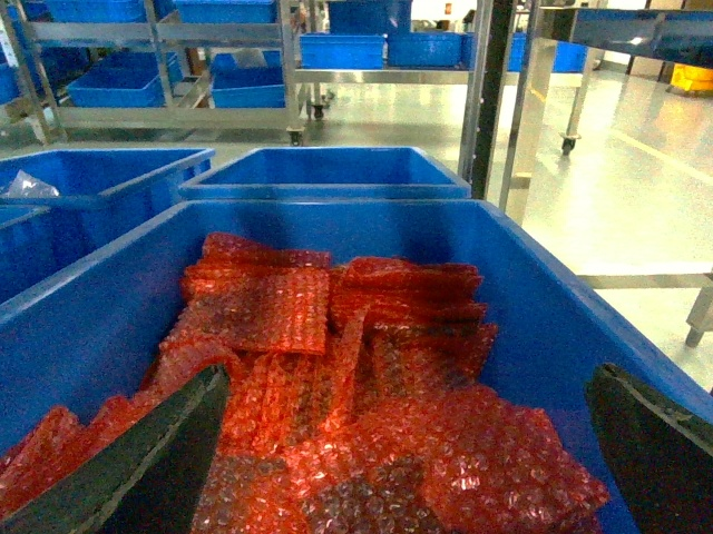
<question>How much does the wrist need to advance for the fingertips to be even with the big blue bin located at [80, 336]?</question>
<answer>approx. 155 millimetres</answer>
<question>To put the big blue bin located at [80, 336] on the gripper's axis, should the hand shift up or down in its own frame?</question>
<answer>down</answer>
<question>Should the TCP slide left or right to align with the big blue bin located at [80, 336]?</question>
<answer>left</answer>
